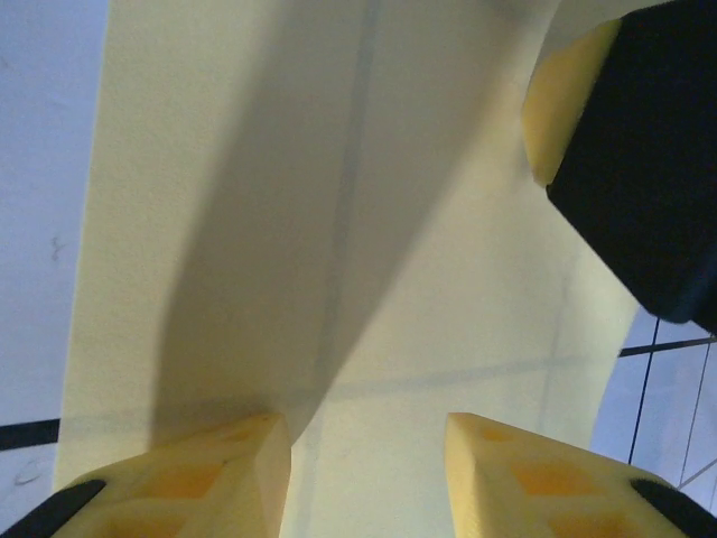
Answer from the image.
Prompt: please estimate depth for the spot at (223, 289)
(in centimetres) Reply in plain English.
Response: The depth of the spot at (223, 289) is 8.2 centimetres.

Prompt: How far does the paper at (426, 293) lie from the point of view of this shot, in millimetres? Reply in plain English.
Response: The distance between the lens and the paper at (426, 293) is 114 millimetres.

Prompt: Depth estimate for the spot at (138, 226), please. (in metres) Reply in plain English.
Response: From the viewpoint of this photo, the spot at (138, 226) is 0.071 metres away.

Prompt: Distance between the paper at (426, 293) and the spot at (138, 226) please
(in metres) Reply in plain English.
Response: The straight-line distance between the paper at (426, 293) and the spot at (138, 226) is 0.070 metres.

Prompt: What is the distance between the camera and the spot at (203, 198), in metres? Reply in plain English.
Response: The camera sees the spot at (203, 198) at a depth of 0.077 metres.

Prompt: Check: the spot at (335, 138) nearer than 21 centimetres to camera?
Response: Yes.

